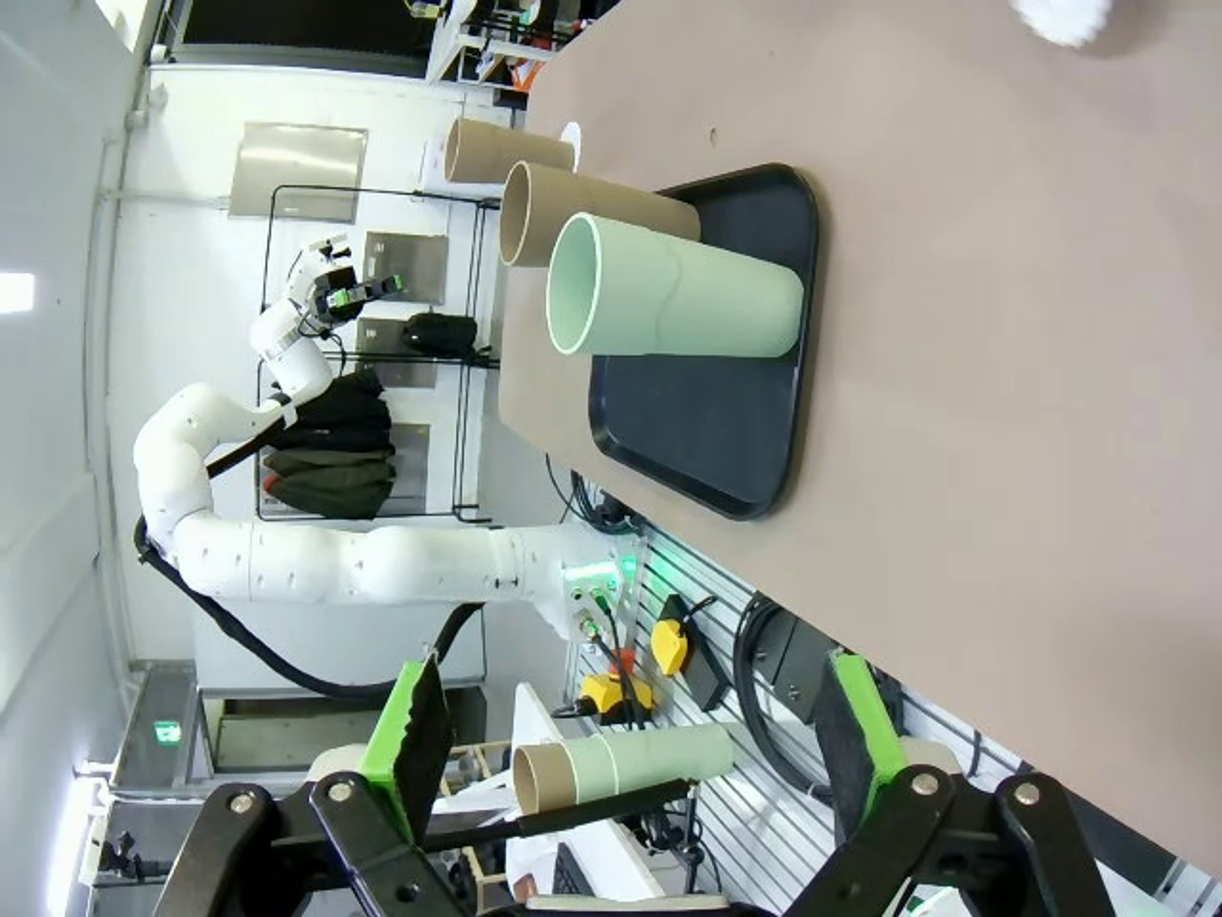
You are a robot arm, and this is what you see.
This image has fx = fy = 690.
Could you figure out which of the mint green cup and the black tray is farther away? Return JSON.
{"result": "black tray"}
I'm about to grab the mint green cup. How wide is it (millimeters)? Return JSON.
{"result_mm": 73}
Check the length of the mint green cup. Use millimeters. Return JSON.
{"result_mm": 172}
